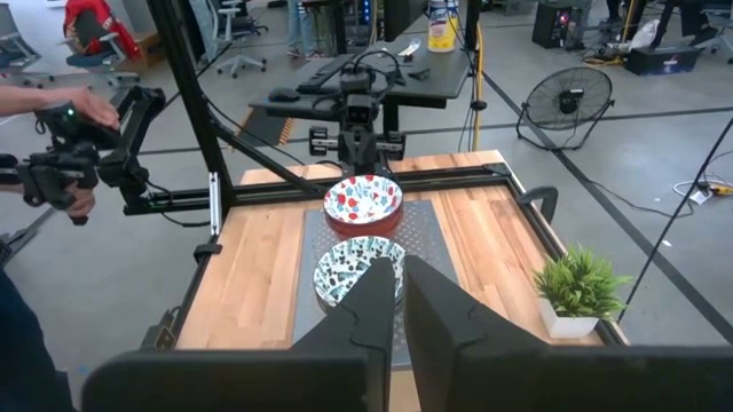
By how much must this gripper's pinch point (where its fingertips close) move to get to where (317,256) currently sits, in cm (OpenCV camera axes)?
(-8.4, 5.9, 48.4)

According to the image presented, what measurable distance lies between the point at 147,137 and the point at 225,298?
3.218m

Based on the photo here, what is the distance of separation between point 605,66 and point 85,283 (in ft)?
16.435

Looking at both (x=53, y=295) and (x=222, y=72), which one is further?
(x=222, y=72)

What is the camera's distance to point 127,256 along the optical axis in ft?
6.903

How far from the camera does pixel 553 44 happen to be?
462.3 centimetres

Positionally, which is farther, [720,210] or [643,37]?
[643,37]

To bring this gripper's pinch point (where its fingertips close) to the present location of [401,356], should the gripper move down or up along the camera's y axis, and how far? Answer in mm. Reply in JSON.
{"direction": "down", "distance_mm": 193}

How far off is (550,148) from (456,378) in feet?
9.992

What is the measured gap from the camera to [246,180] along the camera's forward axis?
1.053 metres

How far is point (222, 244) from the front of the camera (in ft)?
2.812

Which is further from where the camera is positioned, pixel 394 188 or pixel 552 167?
pixel 552 167

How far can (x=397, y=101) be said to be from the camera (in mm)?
1180

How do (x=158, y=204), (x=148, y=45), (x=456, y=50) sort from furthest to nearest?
(x=148, y=45)
(x=456, y=50)
(x=158, y=204)

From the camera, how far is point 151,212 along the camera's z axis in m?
0.983

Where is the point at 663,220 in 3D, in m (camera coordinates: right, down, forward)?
(1.678, 0.069, 2.059)

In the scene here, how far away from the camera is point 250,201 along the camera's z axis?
3.189 ft

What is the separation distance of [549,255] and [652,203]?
1.955m

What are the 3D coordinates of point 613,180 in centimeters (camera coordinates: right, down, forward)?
(162.2, -18.1, 239.7)

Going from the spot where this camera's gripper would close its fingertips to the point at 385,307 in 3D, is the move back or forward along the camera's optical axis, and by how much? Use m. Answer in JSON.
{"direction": "back", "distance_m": 0.037}

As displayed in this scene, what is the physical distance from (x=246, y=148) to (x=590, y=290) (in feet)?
2.440

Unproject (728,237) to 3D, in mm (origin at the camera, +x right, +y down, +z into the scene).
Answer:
(1933, 156, 1951)

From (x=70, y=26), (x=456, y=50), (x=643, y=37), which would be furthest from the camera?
(x=70, y=26)

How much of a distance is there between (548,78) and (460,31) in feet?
4.721

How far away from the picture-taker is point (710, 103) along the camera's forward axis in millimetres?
3183

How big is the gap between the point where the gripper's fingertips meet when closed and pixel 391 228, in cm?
45.4

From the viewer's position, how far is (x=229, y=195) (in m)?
0.959
